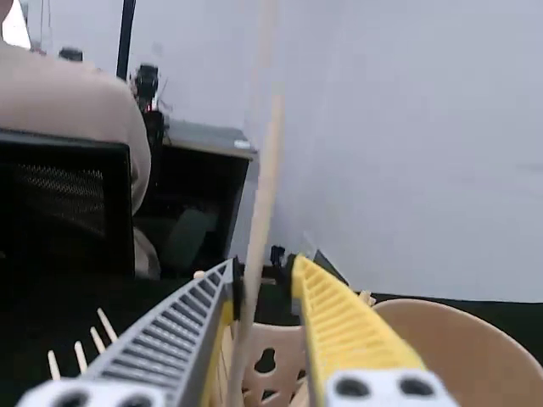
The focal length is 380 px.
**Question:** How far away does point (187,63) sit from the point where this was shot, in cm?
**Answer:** about 159.8 centimetres

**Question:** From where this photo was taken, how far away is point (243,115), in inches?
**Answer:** about 66.3 inches

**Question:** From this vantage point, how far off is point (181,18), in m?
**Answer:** about 1.551 metres

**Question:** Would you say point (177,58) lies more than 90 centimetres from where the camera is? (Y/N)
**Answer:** Y

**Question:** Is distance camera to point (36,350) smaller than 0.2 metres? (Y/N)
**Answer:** N

